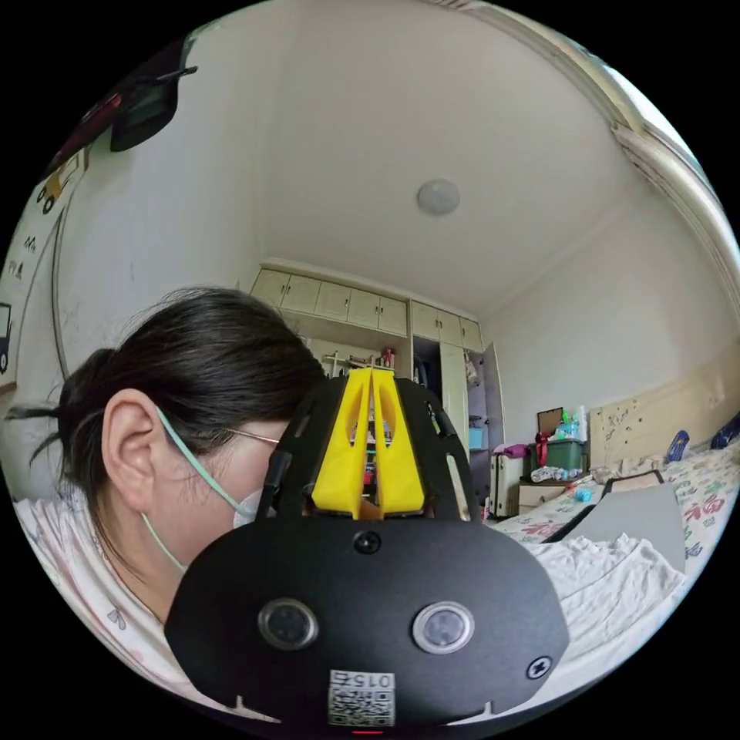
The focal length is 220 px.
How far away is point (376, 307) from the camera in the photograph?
11.851 feet

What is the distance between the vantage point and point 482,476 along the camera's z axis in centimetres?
319.8

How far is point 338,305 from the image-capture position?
134.72 inches

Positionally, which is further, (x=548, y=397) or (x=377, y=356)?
(x=377, y=356)

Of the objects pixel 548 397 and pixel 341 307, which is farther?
pixel 341 307

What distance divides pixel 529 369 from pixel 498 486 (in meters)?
1.789

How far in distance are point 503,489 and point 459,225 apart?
3534mm

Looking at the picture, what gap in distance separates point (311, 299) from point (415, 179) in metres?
2.294

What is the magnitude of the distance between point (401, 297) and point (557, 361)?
270.6 cm

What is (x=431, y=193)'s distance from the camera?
1.883 metres

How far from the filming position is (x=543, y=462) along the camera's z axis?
1976mm

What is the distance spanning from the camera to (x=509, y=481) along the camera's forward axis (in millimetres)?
2331

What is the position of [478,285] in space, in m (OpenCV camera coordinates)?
(1.838, -1.478, 3.217)

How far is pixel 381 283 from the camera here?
3488 mm

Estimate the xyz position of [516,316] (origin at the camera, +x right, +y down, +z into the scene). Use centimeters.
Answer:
(251.7, -97.7, 315.0)

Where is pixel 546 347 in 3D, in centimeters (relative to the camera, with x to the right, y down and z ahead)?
(259.1, -38.4, 254.3)

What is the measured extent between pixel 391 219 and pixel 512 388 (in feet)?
10.141

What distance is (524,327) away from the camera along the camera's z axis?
9.706 feet

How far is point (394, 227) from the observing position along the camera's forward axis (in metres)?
2.464

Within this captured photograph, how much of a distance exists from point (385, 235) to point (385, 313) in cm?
132.6

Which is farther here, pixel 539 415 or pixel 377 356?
pixel 377 356

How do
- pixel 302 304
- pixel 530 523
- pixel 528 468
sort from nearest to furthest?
1. pixel 530 523
2. pixel 528 468
3. pixel 302 304

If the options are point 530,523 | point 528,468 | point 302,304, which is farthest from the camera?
point 302,304
